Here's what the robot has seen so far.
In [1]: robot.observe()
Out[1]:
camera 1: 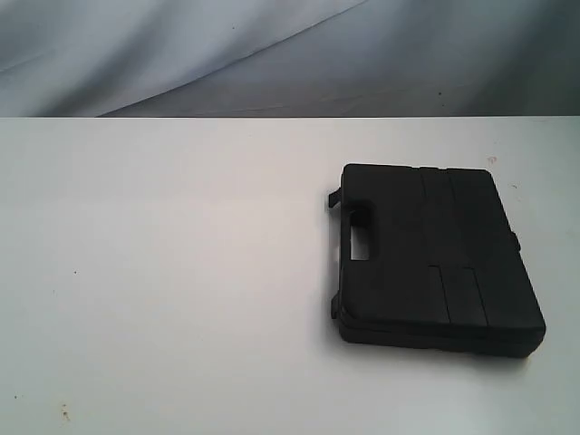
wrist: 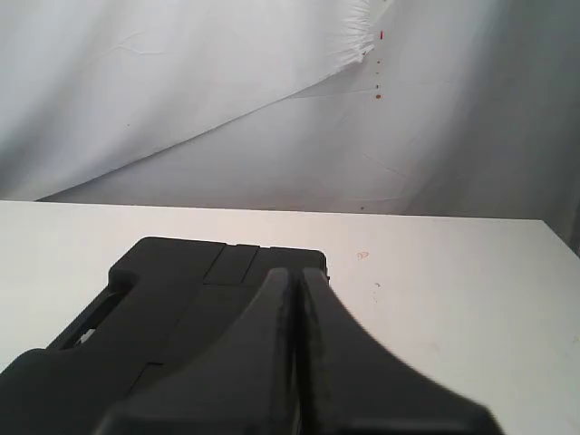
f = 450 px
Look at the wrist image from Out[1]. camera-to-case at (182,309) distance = 39.2 cm
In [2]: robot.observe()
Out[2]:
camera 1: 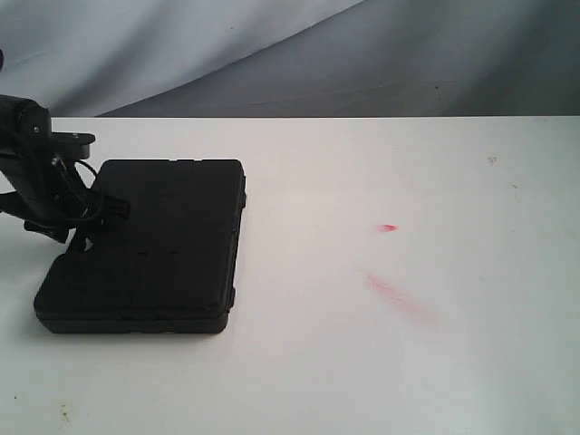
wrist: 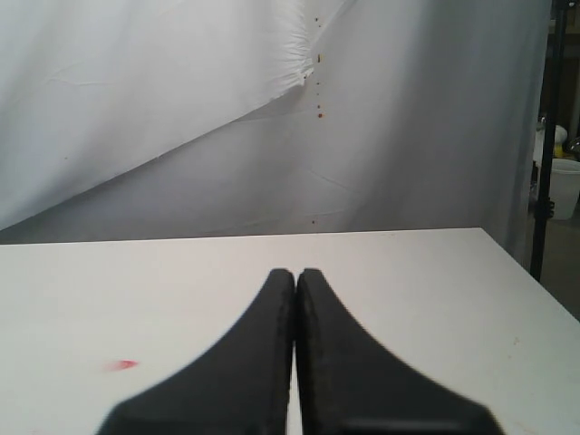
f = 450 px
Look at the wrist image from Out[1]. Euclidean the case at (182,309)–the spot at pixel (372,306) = 20.9 cm
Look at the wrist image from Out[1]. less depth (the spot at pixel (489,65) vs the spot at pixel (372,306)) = The spot at pixel (372,306)
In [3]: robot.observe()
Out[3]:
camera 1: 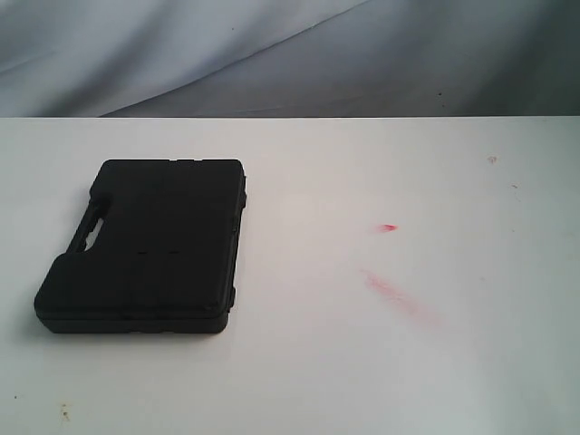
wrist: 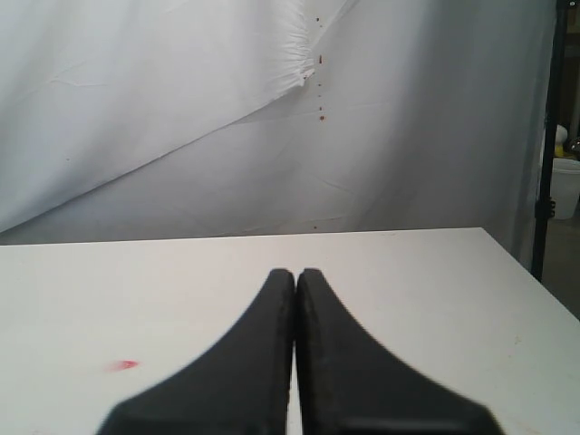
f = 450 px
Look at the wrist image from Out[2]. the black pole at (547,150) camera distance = 90.5 cm
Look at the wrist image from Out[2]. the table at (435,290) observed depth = 55.4 cm
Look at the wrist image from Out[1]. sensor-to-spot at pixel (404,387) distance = 6.3 cm
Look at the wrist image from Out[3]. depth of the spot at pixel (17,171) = 89.9 cm
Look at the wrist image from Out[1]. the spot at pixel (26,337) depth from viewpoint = 43.9 cm
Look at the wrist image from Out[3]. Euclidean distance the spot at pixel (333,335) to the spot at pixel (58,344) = 48.5 cm
